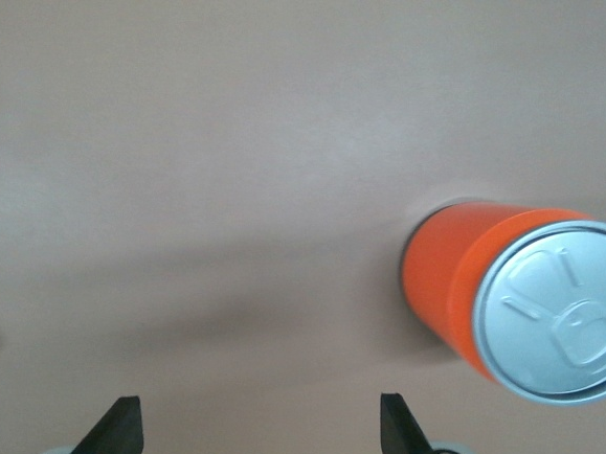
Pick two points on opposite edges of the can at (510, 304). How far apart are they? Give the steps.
True size: about 17.5 cm
Opposite edges: (510, 205), (510, 388)
Size in the image = 388 - 205 = 183 px
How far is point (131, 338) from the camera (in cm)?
56.8
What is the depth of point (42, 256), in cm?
55.0
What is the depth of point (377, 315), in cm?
55.8
